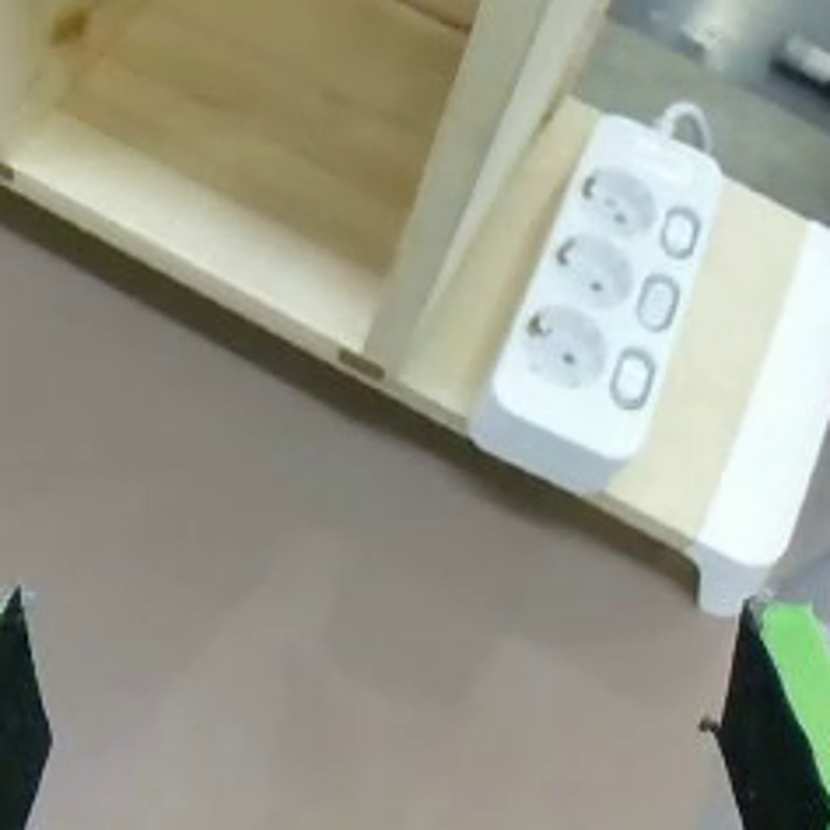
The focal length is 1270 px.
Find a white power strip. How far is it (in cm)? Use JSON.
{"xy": [607, 281], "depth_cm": 54.8}
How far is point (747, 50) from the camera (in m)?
2.096
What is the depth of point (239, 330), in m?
0.609
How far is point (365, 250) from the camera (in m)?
0.562
